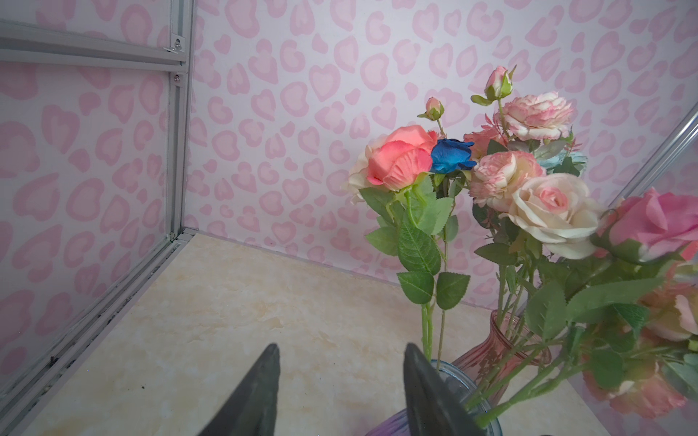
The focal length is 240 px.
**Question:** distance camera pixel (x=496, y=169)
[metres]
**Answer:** 0.291 metres.

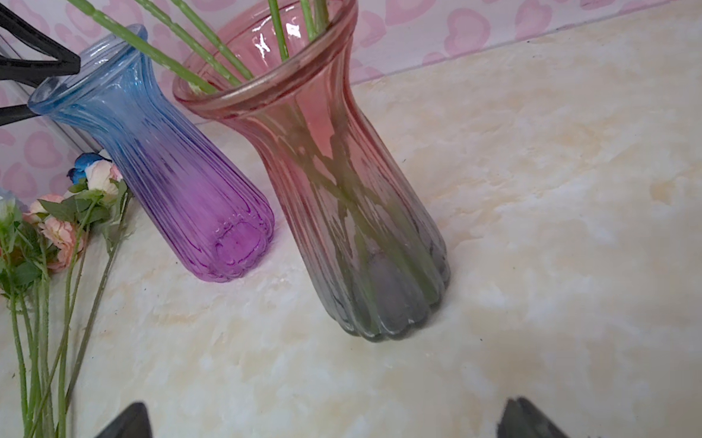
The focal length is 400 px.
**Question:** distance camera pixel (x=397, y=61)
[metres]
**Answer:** 0.568 metres.

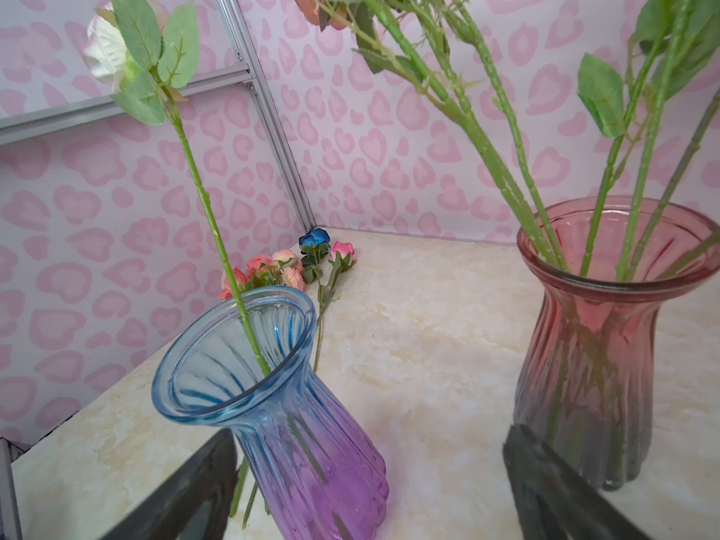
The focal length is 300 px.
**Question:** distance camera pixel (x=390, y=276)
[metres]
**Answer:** 0.595 metres.

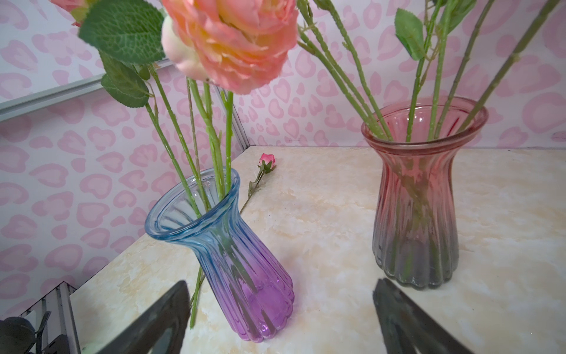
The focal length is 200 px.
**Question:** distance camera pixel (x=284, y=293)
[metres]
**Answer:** 0.277 metres.

